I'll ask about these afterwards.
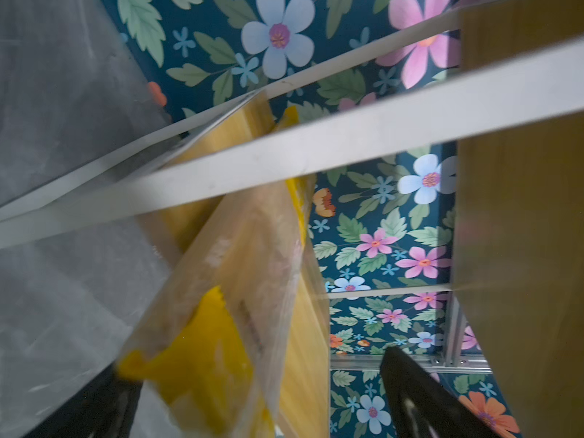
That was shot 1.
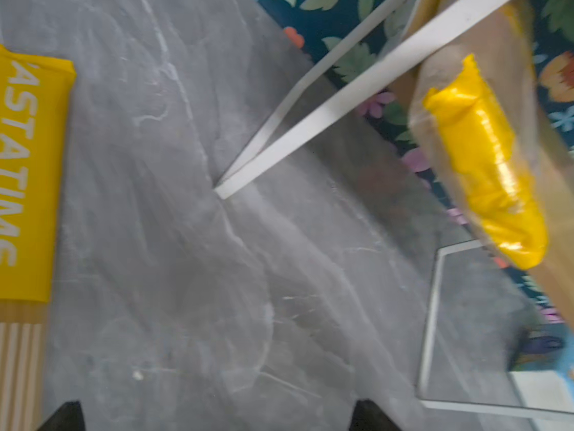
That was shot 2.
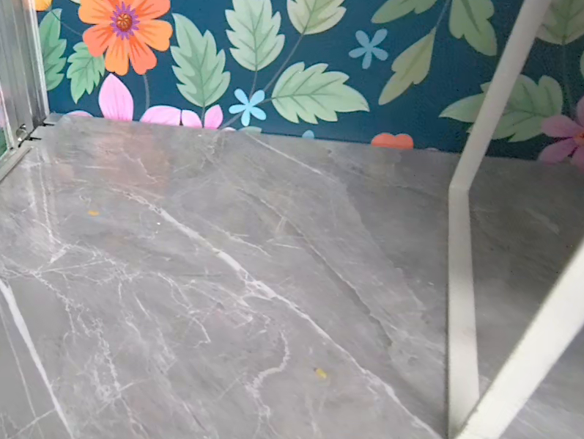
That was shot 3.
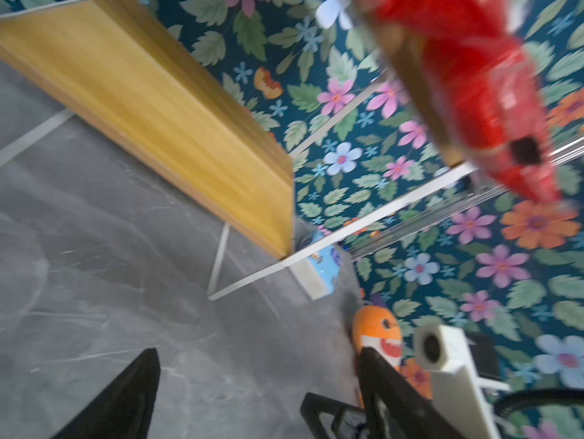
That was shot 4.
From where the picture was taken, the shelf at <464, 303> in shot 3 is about 0.30 metres away.
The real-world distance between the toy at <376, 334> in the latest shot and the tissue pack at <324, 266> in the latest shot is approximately 0.18 metres.
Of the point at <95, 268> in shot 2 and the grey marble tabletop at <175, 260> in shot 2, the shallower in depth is the point at <95, 268> in shot 2.
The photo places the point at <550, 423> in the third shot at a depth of 0.25 metres.
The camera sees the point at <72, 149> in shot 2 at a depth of 0.21 metres.
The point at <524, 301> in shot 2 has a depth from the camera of 0.66 metres.
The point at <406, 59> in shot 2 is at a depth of 0.17 metres.
